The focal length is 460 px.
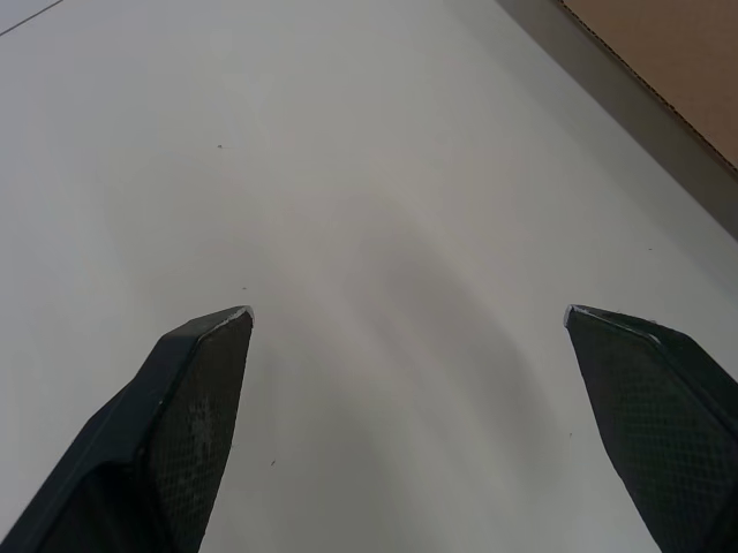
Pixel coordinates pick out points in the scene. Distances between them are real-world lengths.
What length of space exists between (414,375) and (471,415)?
0.02m

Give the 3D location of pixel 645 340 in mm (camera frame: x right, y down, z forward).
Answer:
(44, 10, 73)

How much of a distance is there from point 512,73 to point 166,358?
171 millimetres

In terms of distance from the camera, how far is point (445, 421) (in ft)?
0.46

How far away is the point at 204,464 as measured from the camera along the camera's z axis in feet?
0.23

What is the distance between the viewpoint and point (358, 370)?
0.486 ft

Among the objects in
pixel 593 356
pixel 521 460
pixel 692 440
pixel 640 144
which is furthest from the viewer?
pixel 640 144

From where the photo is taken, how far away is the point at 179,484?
63mm

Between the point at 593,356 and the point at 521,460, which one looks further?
the point at 521,460

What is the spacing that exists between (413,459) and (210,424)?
0.267 feet

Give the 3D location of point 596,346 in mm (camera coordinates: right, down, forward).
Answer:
(44, 14, 88)

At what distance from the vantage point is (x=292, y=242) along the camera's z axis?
167 mm

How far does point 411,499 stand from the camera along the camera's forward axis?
0.436ft

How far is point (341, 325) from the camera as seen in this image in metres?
0.15

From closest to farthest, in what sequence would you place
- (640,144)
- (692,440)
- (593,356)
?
(692,440), (593,356), (640,144)

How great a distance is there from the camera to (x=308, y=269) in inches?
6.40

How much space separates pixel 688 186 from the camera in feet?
0.51

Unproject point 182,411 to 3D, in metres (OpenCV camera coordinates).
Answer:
(-0.027, 0.019, 0.064)

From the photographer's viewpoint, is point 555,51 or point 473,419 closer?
point 473,419

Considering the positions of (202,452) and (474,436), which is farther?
(474,436)

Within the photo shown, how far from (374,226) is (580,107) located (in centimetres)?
9.2

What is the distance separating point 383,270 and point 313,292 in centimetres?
2.6

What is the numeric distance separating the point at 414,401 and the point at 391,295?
36mm
